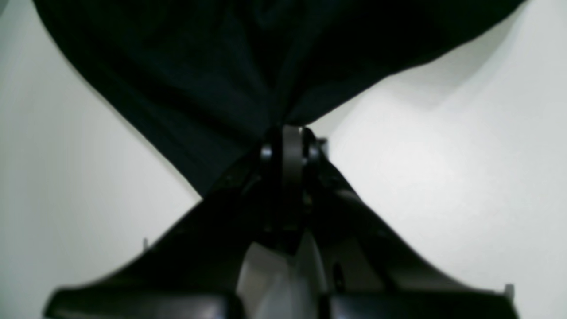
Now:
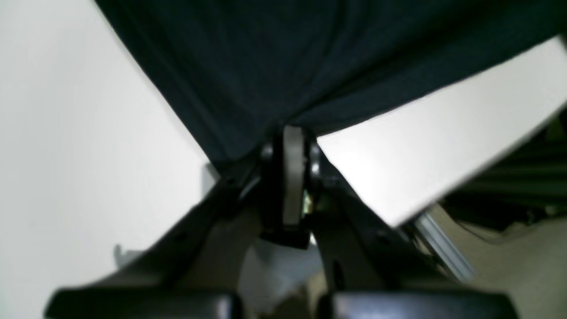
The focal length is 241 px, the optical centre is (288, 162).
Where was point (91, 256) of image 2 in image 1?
out of view
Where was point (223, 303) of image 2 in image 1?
on the gripper
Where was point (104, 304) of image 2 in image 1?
on the gripper
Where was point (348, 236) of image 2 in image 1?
on the gripper
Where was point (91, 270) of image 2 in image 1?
out of view
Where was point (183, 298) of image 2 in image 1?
on the gripper
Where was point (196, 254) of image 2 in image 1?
on the gripper
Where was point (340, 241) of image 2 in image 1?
on the gripper
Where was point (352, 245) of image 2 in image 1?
on the gripper
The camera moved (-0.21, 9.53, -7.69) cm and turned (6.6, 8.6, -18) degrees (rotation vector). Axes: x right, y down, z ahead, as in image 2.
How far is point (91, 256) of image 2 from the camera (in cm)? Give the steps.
Same point in image 1: out of view, so can't triangulate
Depth by eye ≈ 18.3 cm
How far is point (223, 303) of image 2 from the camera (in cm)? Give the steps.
Same point in image 1: it moves with the camera, so can't triangulate
Depth by eye ≈ 3.7 cm
